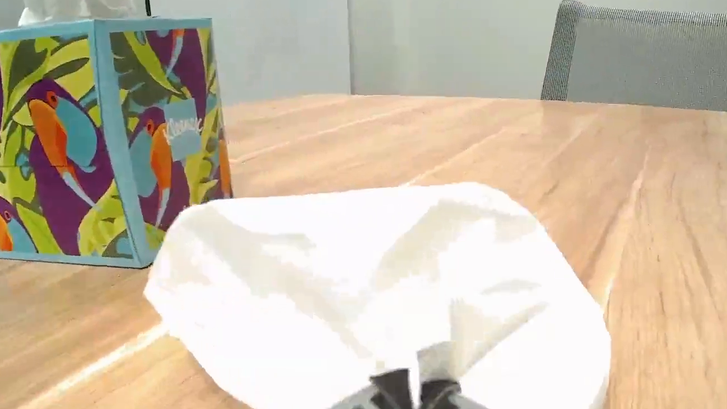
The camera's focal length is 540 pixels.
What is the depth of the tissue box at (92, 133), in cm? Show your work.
Real size ≈ 12.7 cm
Edge pixels: (78, 21), (109, 264)
Size in pixels = √((109 − 78)² + (264 − 21)²) = 245 px
Depth = focal length × real size / size in pixels = 540 × 12.7 / 245 = 28.0 cm
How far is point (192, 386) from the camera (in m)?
0.192
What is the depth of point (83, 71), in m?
0.251
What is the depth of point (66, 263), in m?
0.295
